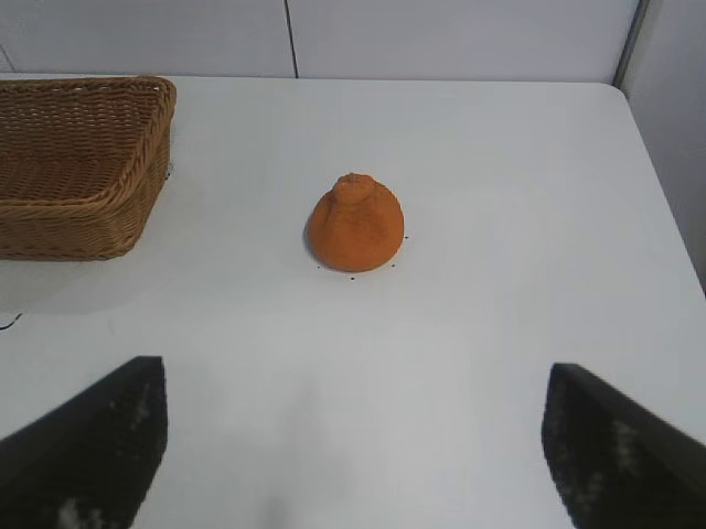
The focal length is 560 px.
Question: Pixel <566, 154> is how far from the camera?
A. 42.2 cm
B. 59.3 cm
Answer: B

Question: What distance is pixel <337, 105> from the camera at?
A. 67.2 cm
B. 105.2 cm
Answer: A

Question: What is the distance between the camera and pixel <88, 290>?
A. 48.0 cm
B. 29.6 cm
Answer: A

Question: Please report the distance between the lens and pixel <622, 333>.
A. 72.9 cm
B. 43.5 cm
Answer: B

Question: Pixel <257, 454> and pixel <418, 314>: which one is nearer to the camera?
A. pixel <257, 454>
B. pixel <418, 314>
Answer: A

Question: Check whether the distance from the camera to pixel <675, 408> is below 70 cm.
A. Yes
B. No
Answer: A

Question: Pixel <622, 333> and pixel <675, 408>: distance?
A. 10.5 cm
B. 6.5 cm
C. 17.0 cm
D. 4.0 cm
Answer: B

